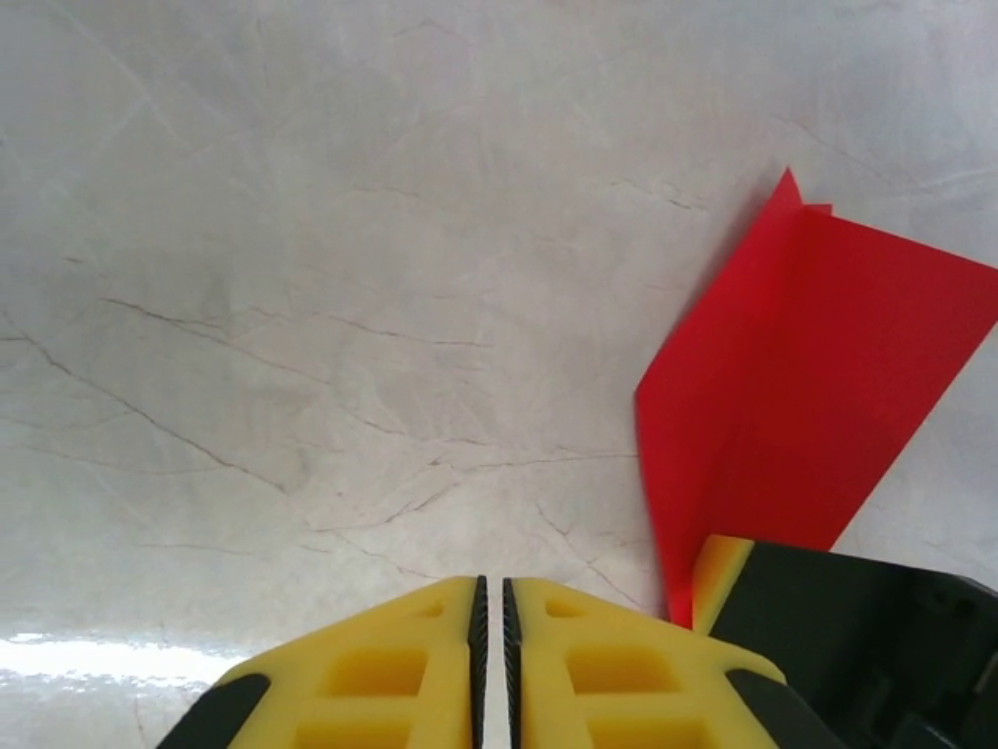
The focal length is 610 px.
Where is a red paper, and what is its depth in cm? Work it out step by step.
Location: (791, 386)
Opposite edges: (661, 568), (898, 237)
Apparent size = √((898 - 661)² + (568 - 237)²) = 407 px
Real size ≈ 13.4 cm
Distance = focal length × real size / apparent size = 610 × 13.4 / 407 = 20.1 cm
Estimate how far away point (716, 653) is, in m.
0.066
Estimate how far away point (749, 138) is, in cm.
20.3
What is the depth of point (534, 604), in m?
0.078
